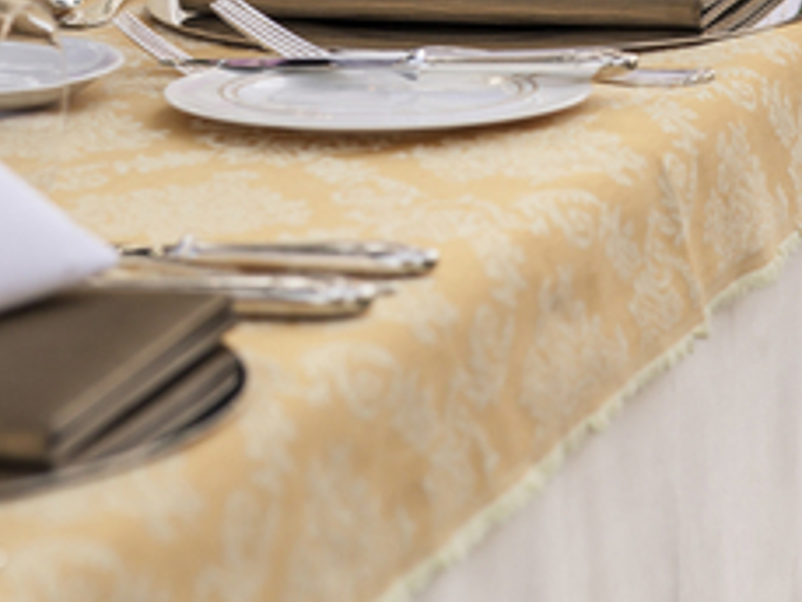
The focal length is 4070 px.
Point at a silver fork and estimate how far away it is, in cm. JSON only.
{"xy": [453, 57], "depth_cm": 155.3}
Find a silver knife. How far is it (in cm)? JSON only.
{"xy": [295, 257], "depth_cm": 133.1}
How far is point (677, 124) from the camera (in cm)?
148.5
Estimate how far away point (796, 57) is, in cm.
157.8
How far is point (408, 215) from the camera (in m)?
1.387
